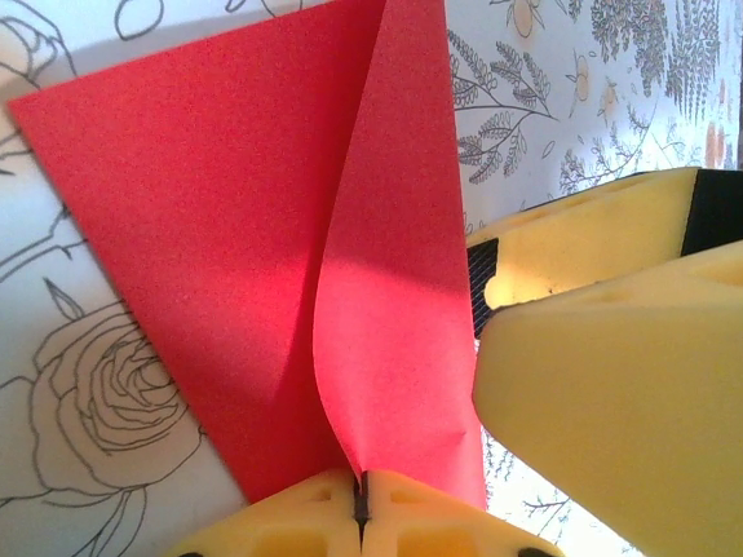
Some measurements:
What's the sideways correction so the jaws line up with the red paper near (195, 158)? 23 mm to the left, more or less.
